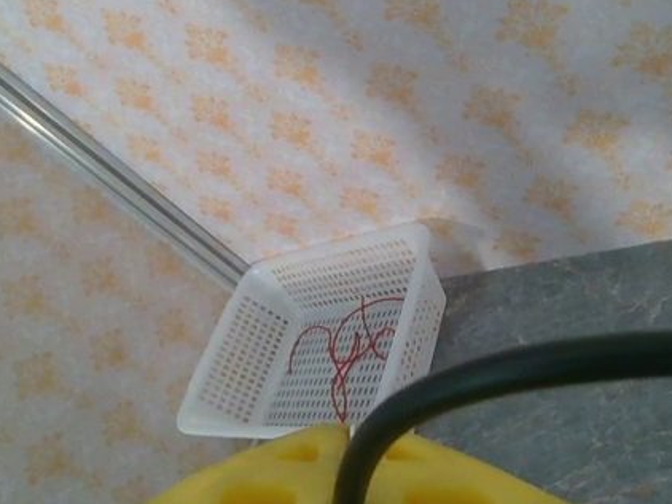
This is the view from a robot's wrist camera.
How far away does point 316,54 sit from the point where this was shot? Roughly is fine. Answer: approx. 0.57 meters
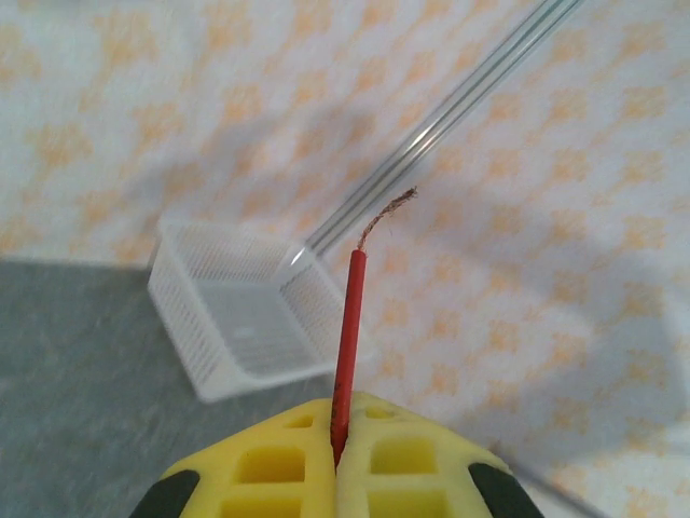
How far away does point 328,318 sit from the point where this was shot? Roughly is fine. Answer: approx. 0.77 meters
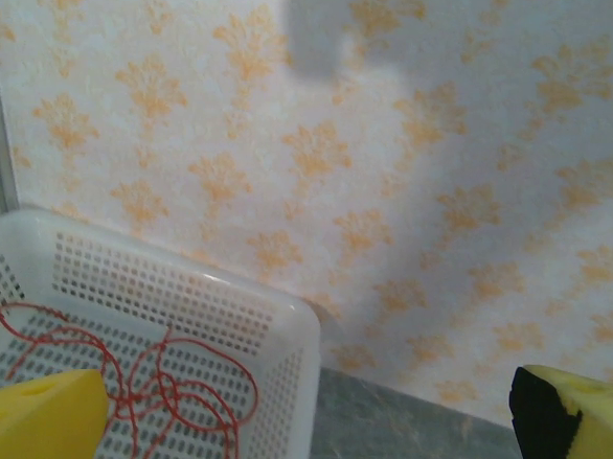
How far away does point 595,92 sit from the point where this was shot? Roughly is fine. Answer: approx. 0.29 meters
